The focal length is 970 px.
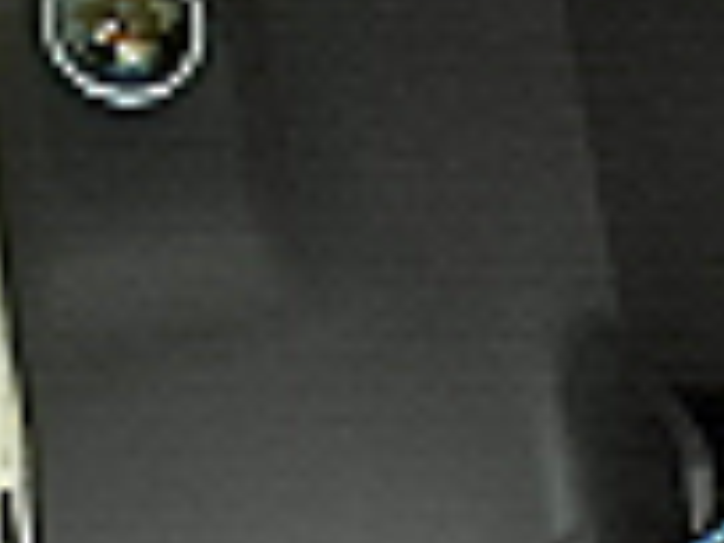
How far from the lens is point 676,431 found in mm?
337

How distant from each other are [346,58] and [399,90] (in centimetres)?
2.3

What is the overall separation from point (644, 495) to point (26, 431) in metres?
0.217

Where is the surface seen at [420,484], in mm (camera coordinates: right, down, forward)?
(22, 77, 349)

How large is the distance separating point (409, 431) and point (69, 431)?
116 millimetres

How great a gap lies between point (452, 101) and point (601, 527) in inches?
6.72

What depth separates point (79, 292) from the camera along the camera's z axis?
1.140 ft

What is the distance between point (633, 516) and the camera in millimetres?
344

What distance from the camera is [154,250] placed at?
13.87 inches

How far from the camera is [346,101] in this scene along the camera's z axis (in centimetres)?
36.7

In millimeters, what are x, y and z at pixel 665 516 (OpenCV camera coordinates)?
(111, 90, 340)

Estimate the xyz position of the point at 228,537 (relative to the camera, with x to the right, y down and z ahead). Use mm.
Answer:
(-45, 93, 344)

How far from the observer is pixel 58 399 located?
343mm

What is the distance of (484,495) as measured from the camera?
35.0cm

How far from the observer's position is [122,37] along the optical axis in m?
0.349

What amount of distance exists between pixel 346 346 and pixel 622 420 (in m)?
0.107

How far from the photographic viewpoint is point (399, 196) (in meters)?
0.364
